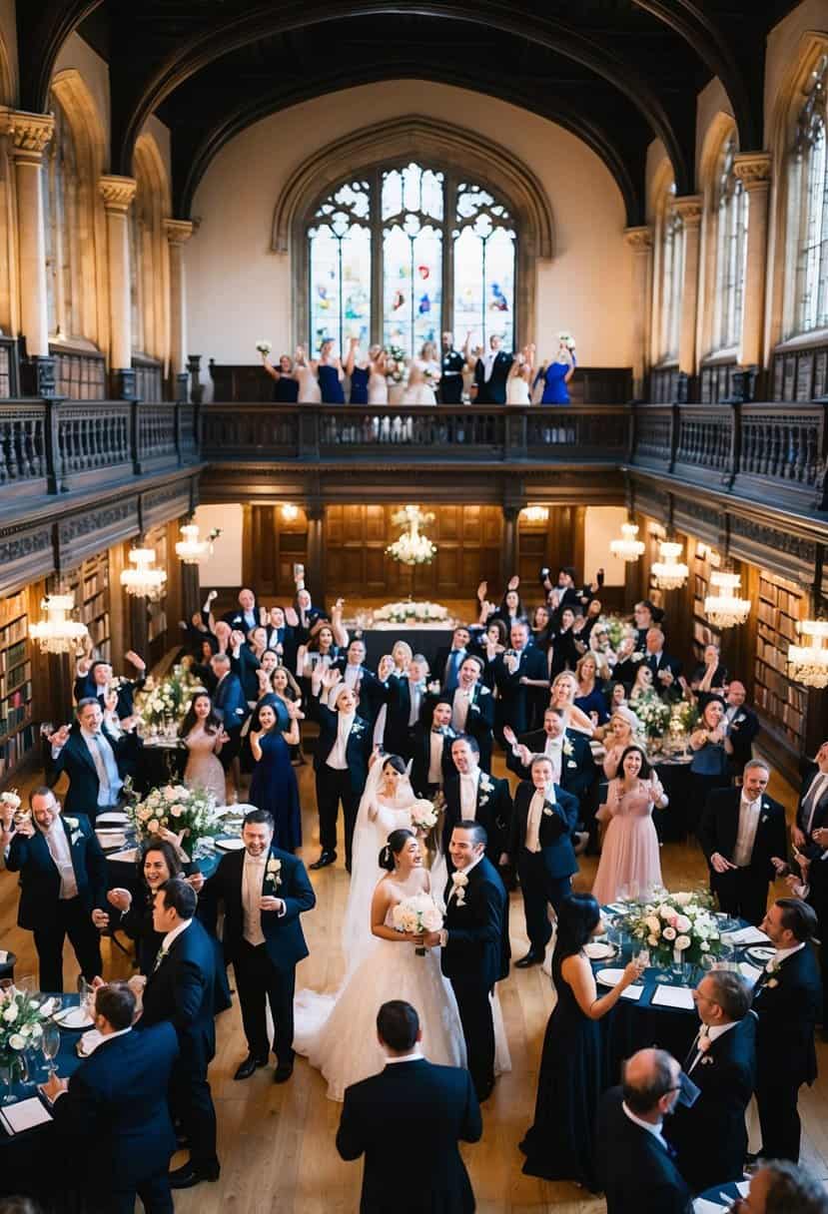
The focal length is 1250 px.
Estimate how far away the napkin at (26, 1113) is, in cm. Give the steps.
Edge pixels: (0, 1125), (49, 1108)
True size ≈ 24.7 cm
Size in pixels = √((49 - 0)² + (1125 - 1108)²) = 52 px
Distance = focal length · true size / size in pixels = 1250 · 24.7 / 52 = 593.8 cm
